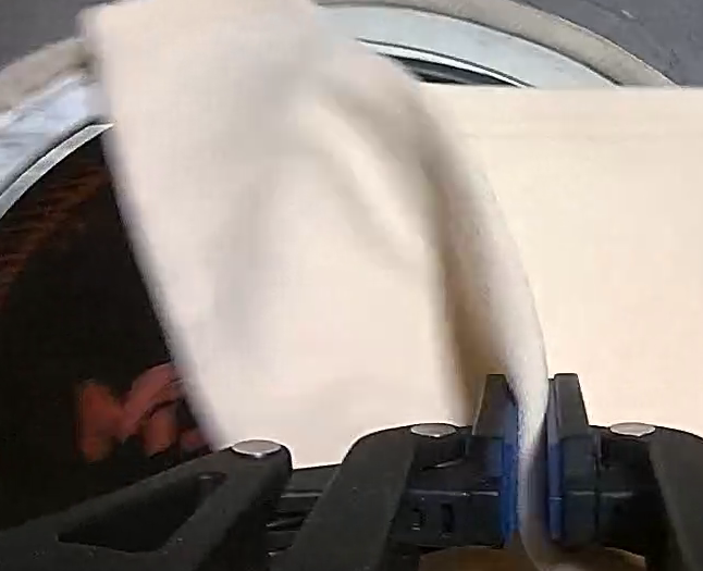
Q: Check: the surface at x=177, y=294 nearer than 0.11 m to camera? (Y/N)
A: N.
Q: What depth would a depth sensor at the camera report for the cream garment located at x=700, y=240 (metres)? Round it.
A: 0.20 m.
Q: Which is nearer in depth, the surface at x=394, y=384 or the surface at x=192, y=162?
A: The surface at x=394, y=384.
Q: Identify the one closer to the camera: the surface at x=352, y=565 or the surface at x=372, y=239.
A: The surface at x=352, y=565.
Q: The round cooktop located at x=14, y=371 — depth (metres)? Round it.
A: 0.21 m.
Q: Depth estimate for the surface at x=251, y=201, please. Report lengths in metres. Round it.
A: 0.22 m.
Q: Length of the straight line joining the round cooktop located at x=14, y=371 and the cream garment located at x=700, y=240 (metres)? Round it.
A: 0.19 m.
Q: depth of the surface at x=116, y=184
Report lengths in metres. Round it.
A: 0.24 m.
